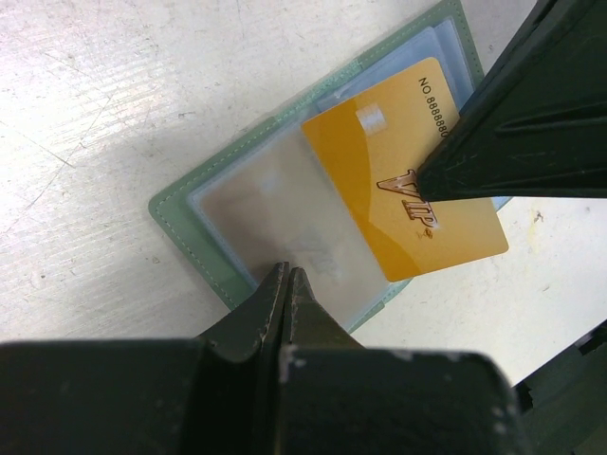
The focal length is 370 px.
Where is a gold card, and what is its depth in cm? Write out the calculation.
Location: (372, 142)
Opposite edges: (367, 90), (458, 263)
Size in the image = √((458 − 367)² + (263 − 90)²) = 195 px
True size ≈ 7.8 cm
Depth = focal length × true size ÷ size in the image = 370 × 7.8 ÷ 195 = 14.8 cm
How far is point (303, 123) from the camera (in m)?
0.15
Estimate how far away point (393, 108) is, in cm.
13.3
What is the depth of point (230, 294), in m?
0.15
